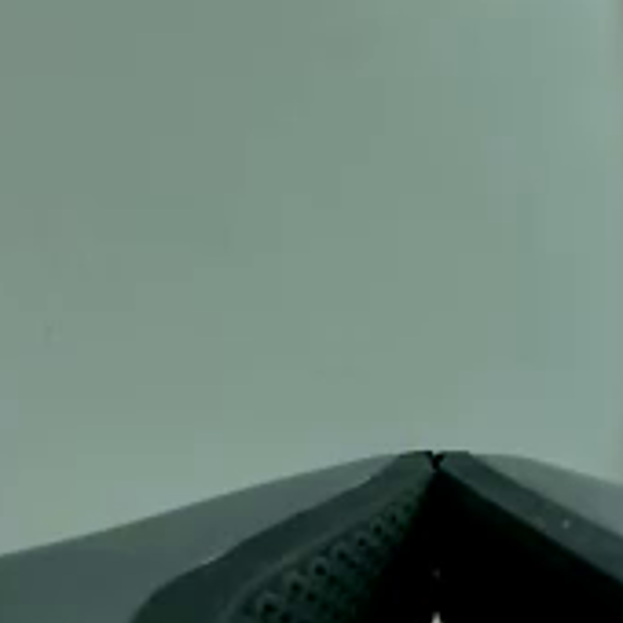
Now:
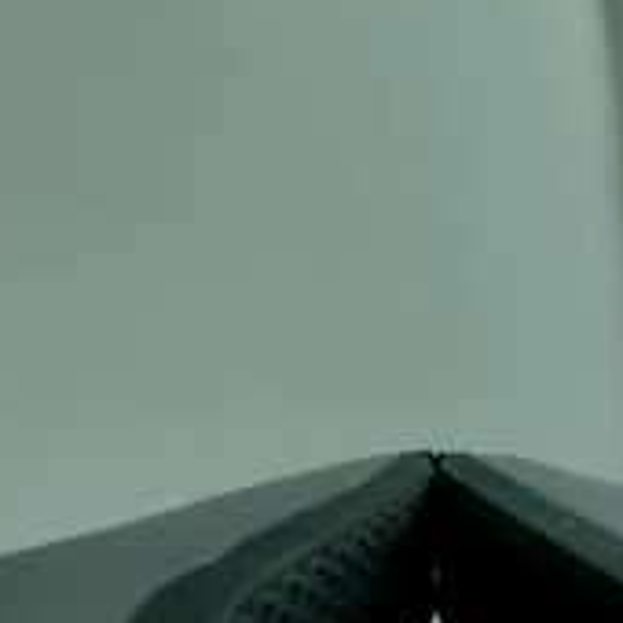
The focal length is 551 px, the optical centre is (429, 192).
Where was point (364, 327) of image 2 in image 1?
[393, 215]
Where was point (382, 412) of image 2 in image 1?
[408, 303]
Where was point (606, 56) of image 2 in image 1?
out of view
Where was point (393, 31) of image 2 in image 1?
out of view
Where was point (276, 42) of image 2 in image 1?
out of view
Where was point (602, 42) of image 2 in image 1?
out of view
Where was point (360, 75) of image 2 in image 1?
out of view
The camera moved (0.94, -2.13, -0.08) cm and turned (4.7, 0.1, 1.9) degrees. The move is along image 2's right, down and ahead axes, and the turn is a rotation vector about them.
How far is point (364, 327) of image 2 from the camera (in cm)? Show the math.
Match in image 1: (393, 215)
Lens distortion: small
Corrected for the turn = (393, 215) rotated by (-4.7, -0.1, -1.9) degrees = (393, 262)
Parallax in y = 262 - 327 = -65 px
Pixels from centre = 262 - 192 = 70 px
Depth = (focal length × move down - pixels from centre × move ahead) / parallax = (551 × (-2.13) - 70 × (-0.08)) / (-65) = (-1173.63 - (-5.6)) / (-65) = -1168.03 / (-65) = 18.0 cm
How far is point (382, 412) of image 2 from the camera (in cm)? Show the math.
Match in image 1: (408, 303)
Lens distortion: too large to triangulate
Depth by eye ≈ 16.9 cm
